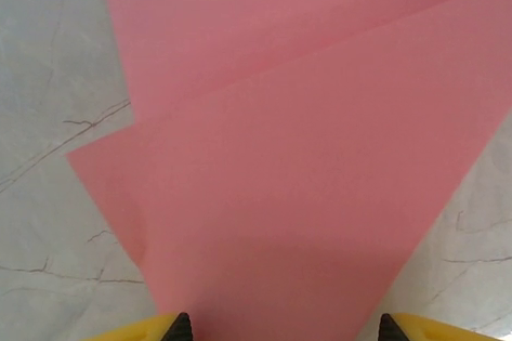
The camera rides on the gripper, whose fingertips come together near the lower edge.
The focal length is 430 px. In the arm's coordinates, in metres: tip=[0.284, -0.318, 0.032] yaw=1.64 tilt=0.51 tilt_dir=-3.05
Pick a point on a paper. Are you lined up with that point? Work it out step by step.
Paper: at (285, 168)
Where the gripper would land: (284, 319)
Error right in the image: about 0.001 m
Error up in the image: about 0.038 m
Image right, in the arm's axes = (cos(yaw), sin(yaw)) = (cos(1.64), sin(1.64)) = (-0.069, 0.998)
Image up, in the arm's axes = (-sin(yaw), cos(yaw)) = (-0.998, -0.069)
Move = error right * image right + error up * image up = 0.001 * (-0.069, 0.998) + 0.038 * (-0.998, -0.069) = (-0.038, -0.002) m
Goal = tip + move = (0.284, -0.318) + (-0.038, -0.002) = (0.246, -0.320) m
Distance to move = sqrt((-0.038)^2 + (-0.002)^2) = 0.038 m
Lined up (within 0.02 m)? 0.038 >= 0.02, so no
